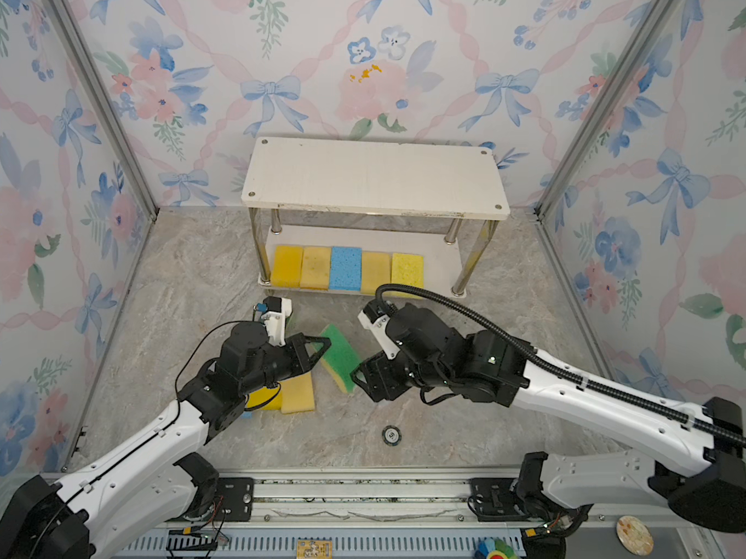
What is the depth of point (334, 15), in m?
0.86
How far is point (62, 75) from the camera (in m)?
0.86
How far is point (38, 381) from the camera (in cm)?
77.0
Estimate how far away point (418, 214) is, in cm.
75.6
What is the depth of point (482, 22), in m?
0.86
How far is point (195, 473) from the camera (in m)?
0.65
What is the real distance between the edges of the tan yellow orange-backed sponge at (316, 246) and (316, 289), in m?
0.12
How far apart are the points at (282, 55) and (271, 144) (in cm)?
21.8
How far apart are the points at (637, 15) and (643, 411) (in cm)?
84.0
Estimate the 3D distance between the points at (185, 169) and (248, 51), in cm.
39.2
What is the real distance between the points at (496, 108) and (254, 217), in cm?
66.9
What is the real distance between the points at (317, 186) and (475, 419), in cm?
58.1
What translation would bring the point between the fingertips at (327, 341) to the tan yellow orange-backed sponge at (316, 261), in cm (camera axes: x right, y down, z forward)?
-2.6, -14.6, 22.0
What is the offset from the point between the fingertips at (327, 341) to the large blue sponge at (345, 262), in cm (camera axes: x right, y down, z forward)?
4.5, -14.5, 22.8
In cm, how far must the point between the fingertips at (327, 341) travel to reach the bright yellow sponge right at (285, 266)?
26.1
